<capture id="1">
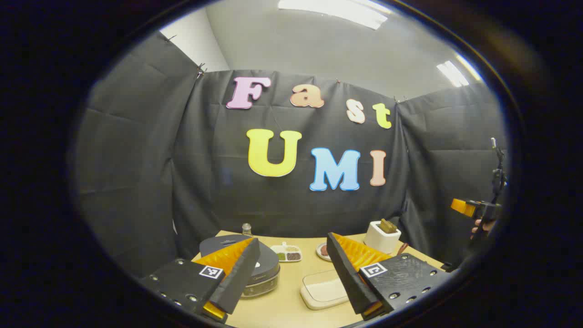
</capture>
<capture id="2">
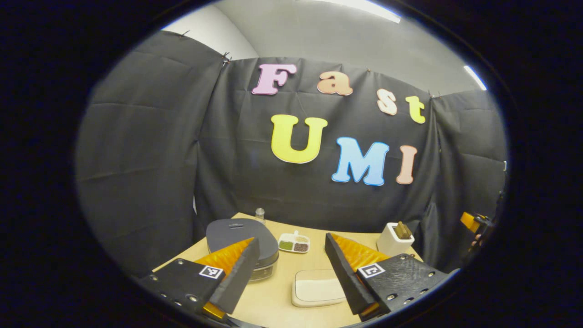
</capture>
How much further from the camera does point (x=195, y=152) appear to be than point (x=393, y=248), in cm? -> Approximately 41.5 cm.
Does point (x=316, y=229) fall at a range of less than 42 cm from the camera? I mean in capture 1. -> No.
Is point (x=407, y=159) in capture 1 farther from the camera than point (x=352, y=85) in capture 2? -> Yes.
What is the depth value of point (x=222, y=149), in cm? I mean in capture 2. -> Approximately 89.2 cm.
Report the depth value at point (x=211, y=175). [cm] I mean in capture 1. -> Approximately 82.8 cm.
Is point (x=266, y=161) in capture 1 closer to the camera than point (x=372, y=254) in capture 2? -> No.
